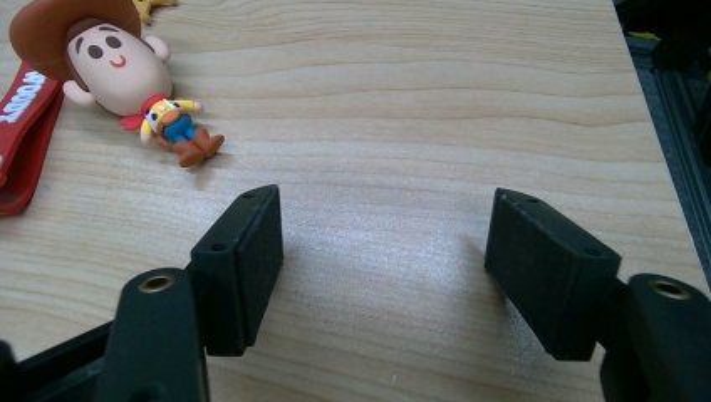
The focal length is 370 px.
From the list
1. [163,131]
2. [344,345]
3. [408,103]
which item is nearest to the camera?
[344,345]

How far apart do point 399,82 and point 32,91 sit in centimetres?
13.6

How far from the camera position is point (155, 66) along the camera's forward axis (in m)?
0.120

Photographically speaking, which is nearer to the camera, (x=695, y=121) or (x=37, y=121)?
(x=37, y=121)

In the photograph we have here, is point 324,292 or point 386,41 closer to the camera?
point 324,292

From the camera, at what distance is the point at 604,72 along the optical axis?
147 mm

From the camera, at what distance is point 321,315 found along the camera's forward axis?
0.099 m

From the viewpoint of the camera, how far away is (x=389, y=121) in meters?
0.133

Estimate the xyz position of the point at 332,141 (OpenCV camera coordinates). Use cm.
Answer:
(-0.8, -2.1, 12.9)

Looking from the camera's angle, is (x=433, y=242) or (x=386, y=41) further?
(x=386, y=41)

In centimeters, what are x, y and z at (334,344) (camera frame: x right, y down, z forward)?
(-0.5, 3.8, 9.6)

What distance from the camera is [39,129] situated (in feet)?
0.417

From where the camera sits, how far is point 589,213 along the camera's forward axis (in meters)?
0.116

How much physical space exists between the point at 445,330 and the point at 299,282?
0.042 metres

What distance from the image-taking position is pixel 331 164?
12.4 cm

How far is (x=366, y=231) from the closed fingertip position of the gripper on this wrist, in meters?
0.006

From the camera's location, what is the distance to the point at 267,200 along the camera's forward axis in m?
0.085

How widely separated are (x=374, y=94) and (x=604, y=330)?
0.345 feet

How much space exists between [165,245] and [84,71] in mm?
63

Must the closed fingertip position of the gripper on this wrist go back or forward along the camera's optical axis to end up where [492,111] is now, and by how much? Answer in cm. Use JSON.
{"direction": "forward", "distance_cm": 2.4}

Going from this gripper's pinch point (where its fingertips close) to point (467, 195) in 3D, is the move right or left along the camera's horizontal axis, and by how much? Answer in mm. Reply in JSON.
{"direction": "right", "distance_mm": 28}

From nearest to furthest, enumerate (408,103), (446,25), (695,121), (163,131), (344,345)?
(344,345) → (163,131) → (408,103) → (446,25) → (695,121)

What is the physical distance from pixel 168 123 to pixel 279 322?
0.072 metres

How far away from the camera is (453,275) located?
105 millimetres

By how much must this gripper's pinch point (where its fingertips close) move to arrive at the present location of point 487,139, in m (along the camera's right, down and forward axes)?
(0.038, -0.028, 0.017)

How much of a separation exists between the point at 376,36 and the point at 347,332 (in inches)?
4.80

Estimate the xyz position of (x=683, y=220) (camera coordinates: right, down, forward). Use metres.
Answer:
(0.104, 0.006, 0.115)
